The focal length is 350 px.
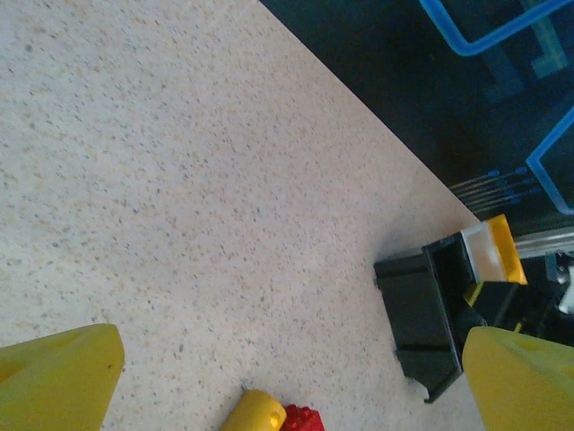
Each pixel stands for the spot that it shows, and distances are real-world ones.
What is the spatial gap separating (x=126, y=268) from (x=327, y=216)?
234 mm

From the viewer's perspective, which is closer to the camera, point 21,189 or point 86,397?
point 86,397

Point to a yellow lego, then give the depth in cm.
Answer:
(256,414), 25.5 cm

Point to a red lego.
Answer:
(305,419)

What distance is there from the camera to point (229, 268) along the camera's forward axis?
300 millimetres

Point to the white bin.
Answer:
[480, 250]

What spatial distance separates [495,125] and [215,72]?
44.6cm

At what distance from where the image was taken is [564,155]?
0.58 m

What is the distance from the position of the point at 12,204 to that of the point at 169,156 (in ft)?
0.37

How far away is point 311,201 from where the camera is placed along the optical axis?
15.61 inches

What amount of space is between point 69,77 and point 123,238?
12.3cm

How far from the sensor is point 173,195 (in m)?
0.28

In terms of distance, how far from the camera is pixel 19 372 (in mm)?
66

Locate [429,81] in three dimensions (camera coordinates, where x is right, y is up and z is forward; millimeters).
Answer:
(204, 192, 498)

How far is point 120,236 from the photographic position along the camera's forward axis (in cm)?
24.6

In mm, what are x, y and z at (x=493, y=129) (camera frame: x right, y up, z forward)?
(332, 137, 555)

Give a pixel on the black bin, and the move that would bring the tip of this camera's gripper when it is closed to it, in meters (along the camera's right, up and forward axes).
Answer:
(422, 314), offset (0.155, -0.080, 0.305)

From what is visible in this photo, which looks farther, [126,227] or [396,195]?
[396,195]

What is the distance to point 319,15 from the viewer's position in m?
0.44

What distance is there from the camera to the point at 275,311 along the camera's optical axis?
0.32m

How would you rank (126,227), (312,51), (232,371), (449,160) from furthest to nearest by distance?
(449,160), (312,51), (232,371), (126,227)
